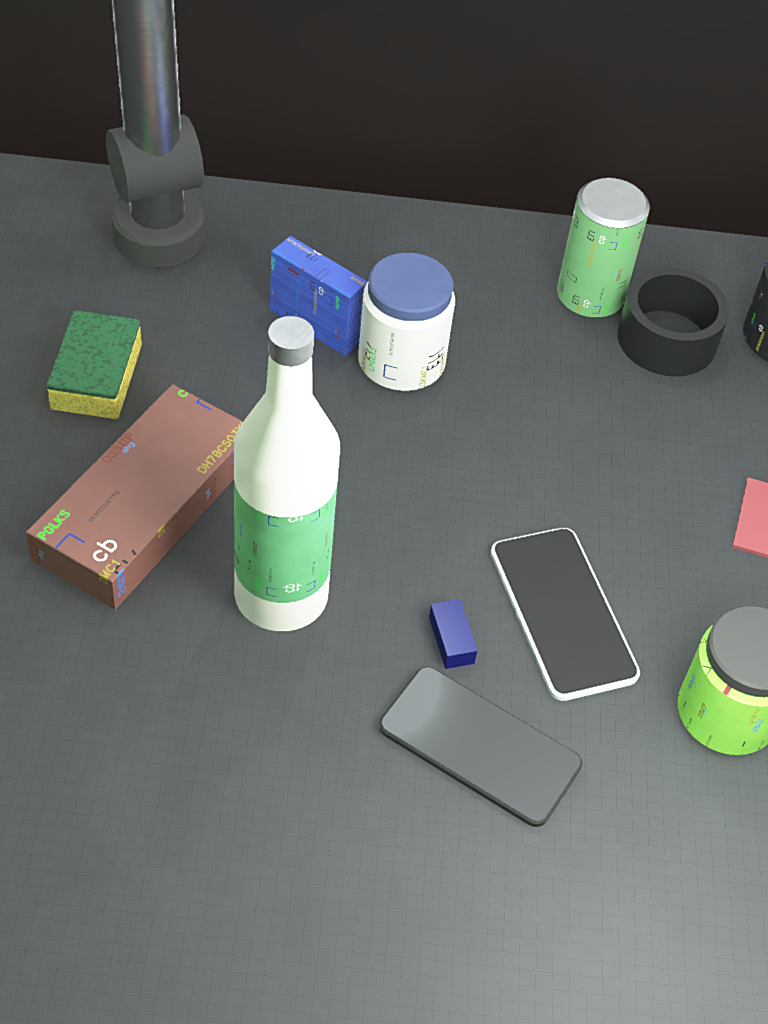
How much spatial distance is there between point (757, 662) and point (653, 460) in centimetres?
29.0

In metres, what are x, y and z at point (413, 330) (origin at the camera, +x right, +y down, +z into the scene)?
(0.025, -0.157, 1.340)

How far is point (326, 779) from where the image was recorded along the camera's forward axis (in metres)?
1.16

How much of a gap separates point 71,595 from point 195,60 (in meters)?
0.74

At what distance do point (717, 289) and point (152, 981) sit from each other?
807mm

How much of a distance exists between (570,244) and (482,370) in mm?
143

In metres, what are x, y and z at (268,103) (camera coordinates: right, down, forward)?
(-0.131, -0.463, 1.762)

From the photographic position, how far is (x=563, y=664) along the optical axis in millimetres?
1231

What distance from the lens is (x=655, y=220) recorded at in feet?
6.07

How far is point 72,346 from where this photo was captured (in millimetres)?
1367

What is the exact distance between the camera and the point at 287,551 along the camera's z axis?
1.16 meters

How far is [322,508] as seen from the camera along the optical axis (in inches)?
44.63

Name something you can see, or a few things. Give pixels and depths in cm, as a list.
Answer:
- bottle [285, 490]: 109.8 cm
- box [317, 294]: 139.6 cm

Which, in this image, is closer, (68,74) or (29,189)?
(29,189)

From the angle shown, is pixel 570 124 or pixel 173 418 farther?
pixel 570 124

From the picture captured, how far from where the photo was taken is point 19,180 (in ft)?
5.06

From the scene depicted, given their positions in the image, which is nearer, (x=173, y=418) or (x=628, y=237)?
(x=173, y=418)

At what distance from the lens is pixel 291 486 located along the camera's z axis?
3.591 ft
